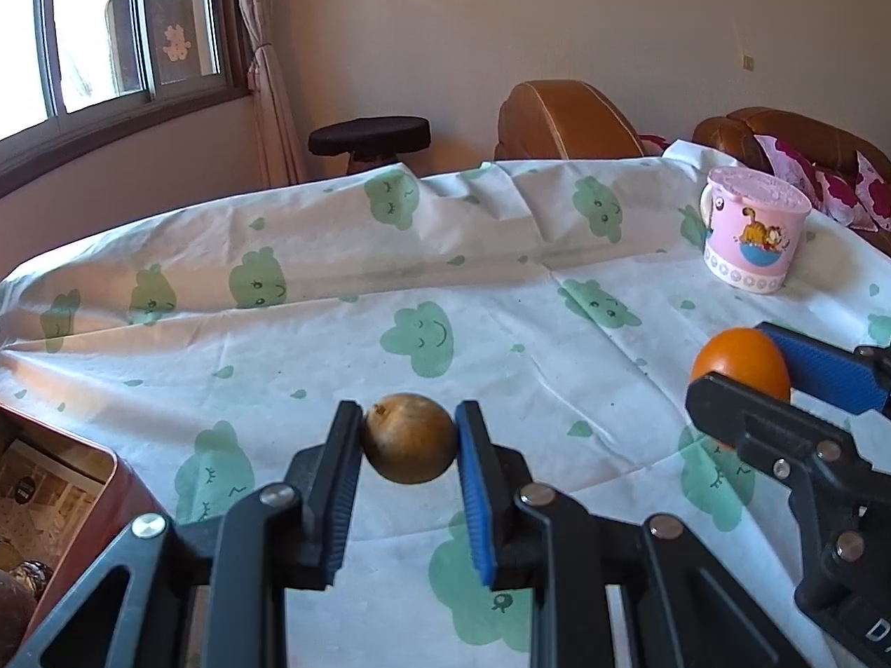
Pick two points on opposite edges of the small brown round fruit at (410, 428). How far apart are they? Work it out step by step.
Real size ≈ 2.4 cm
Edges: (410, 393), (410, 484)
Size in pixels = 484 - 393 = 91 px
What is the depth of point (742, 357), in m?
0.095
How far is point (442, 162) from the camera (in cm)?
234.8
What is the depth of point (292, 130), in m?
2.107
